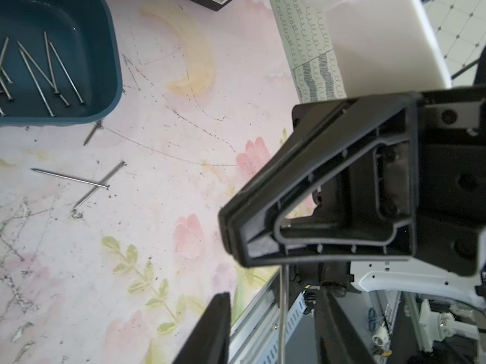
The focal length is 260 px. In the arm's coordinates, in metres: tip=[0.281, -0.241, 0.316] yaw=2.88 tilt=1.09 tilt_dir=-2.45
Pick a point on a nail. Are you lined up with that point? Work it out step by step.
Nail: pixel (21, 51)
Spot straight below the gripper: (72, 275)
Offset right in the image ≈ -0.096 m
Offset up in the image ≈ 0.213 m
Image right, in the arm's axes = (cos(yaw), sin(yaw)) = (cos(2.88), sin(2.88)) = (-0.966, 0.259)
Image up, in the arm's axes = (-sin(yaw), cos(yaw)) = (-0.259, -0.966)
Move = offset right × image right + offset up × image up = -0.096 × (-0.966, 0.259) + 0.213 × (-0.259, -0.966) = (0.038, -0.231) m
Target = tip + move = (0.281, -0.241) + (0.038, -0.231) = (0.319, -0.472) m
Length of the move = √(0.038² + (-0.231)²) = 0.234 m
Lined up (within 0.02 m)? 0.234 ≥ 0.02, so no
